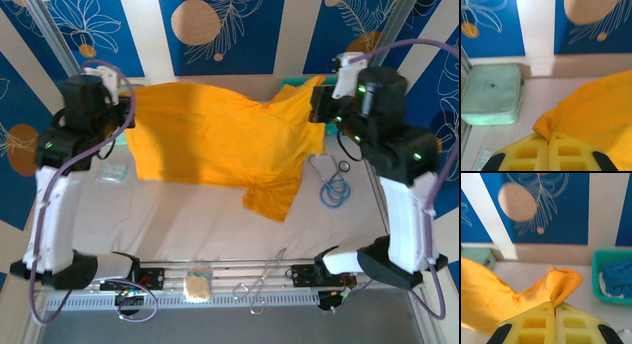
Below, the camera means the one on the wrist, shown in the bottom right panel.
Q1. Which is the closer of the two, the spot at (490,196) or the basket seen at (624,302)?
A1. basket seen at (624,302)

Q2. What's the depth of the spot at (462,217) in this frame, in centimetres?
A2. 74.4

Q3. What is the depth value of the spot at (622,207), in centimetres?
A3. 50.4

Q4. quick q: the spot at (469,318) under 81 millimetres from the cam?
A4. no

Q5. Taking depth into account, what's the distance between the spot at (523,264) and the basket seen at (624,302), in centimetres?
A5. 57.0

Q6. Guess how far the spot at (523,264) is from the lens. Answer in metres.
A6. 0.854

